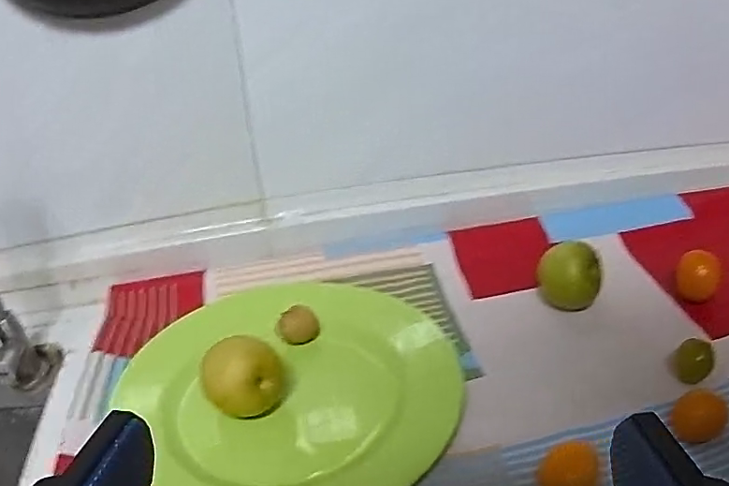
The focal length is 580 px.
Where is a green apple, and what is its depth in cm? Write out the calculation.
Pixel: (567, 272)
Opposite edges: (569, 241), (569, 310)
Size in pixels = 310 − 241 = 69 px
Real size ≈ 5.0 cm
Depth = focal length × real size / size in pixels = 580 × 5.0 / 69 = 42.0 cm
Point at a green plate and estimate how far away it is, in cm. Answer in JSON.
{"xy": [370, 411], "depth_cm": 33.4}
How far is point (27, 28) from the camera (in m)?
0.366
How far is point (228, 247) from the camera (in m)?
0.476
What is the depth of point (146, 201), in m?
0.459
